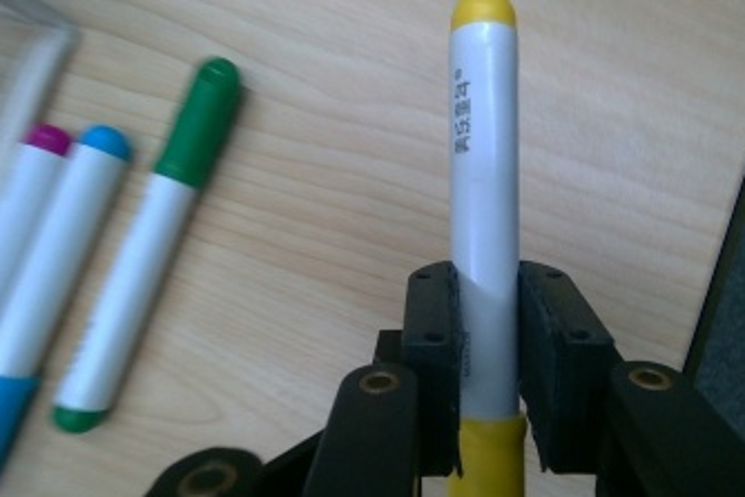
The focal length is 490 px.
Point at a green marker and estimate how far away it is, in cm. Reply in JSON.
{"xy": [148, 244], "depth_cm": 16.2}
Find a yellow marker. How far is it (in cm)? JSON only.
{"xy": [482, 168], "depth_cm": 9.9}
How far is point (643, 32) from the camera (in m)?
0.18
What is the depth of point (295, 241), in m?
0.17
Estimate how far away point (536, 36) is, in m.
0.18
